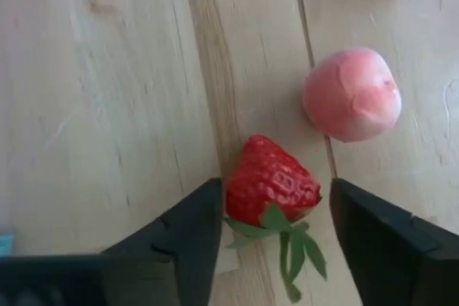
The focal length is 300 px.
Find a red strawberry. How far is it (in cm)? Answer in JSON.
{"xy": [270, 180], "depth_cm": 9.7}
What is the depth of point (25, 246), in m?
0.107
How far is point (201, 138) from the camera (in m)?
0.116
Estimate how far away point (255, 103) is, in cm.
11.9
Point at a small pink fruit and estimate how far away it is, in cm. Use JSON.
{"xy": [352, 94], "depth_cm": 9.2}
